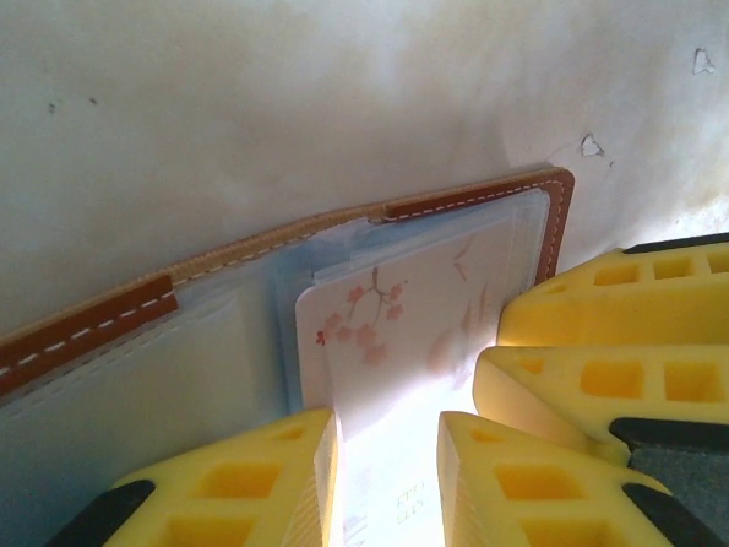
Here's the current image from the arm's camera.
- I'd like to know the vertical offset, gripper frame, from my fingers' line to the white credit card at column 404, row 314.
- up by 18 millimeters
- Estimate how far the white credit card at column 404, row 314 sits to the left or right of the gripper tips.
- right by 3 millimeters
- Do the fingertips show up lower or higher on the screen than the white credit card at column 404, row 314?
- lower
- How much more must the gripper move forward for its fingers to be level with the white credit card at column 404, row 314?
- approx. 15 millimeters
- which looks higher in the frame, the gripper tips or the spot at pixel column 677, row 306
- the spot at pixel column 677, row 306
